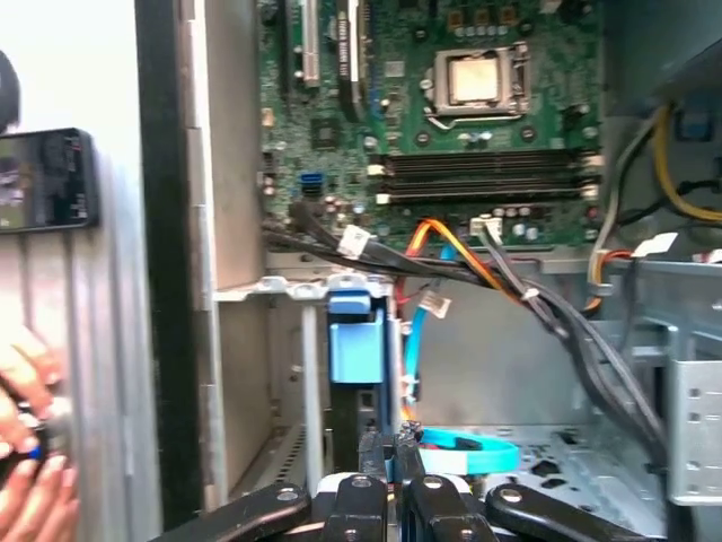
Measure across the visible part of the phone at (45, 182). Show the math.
True size ≈ 7.7 cm
Opposite edges: (41, 132), (50, 229)
Size in the image = √((50 - 41)² + (229 - 132)²) = 97 px
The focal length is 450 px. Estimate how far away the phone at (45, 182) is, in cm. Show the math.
Distance from the camera = focal length · true size / size in the image = 450 · 7.7 / 97 = 35.7 cm
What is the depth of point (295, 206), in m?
0.291
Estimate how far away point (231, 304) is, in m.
0.276
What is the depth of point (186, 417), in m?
0.184
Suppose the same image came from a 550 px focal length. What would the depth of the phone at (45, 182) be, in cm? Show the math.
Distance from the camera = focal length · true size / size in the image = 550 · 7.7 / 97 = 43.7 cm
